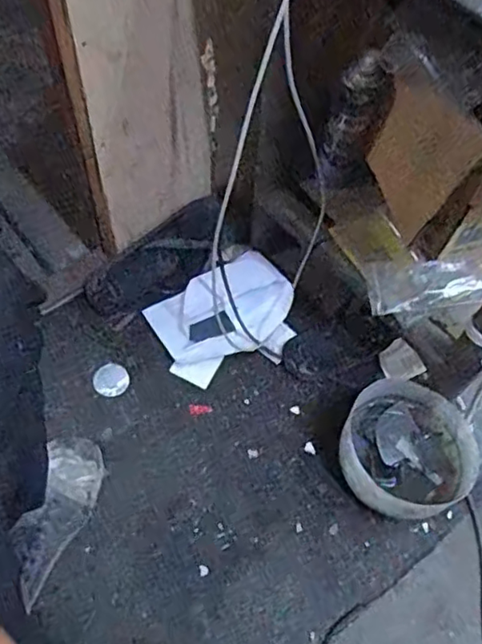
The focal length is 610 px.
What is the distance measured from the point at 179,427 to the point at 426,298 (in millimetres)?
361

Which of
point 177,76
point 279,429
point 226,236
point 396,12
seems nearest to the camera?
point 396,12

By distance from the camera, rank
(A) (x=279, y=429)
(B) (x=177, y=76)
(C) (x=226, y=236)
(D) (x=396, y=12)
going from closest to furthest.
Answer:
1. (D) (x=396, y=12)
2. (B) (x=177, y=76)
3. (A) (x=279, y=429)
4. (C) (x=226, y=236)

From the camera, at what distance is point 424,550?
2.476 feet

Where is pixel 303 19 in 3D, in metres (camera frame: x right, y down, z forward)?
(0.067, -0.325, 0.656)

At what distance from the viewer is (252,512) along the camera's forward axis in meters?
0.77

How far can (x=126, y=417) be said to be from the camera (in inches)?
32.48

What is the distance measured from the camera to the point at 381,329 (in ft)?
2.92

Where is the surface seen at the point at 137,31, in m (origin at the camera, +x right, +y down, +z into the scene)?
(-0.114, -0.318, 0.669)

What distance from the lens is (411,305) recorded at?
76.5cm

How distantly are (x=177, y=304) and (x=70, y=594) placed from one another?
410mm

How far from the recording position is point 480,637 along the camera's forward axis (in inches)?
27.87

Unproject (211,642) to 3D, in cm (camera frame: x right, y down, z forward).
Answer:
(-3.3, 35.5, 68.3)

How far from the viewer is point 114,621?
682 mm

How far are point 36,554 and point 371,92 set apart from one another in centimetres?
64.8

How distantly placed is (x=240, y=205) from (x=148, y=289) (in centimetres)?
18.4

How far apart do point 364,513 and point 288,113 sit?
19.67 inches

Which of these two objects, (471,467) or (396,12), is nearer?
(396,12)

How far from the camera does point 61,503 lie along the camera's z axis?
71.0 centimetres

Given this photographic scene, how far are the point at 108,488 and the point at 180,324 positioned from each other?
244 mm

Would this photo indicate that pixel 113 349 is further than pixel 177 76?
Yes

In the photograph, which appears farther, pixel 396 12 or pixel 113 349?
pixel 113 349

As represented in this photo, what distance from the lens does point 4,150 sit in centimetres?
106.1
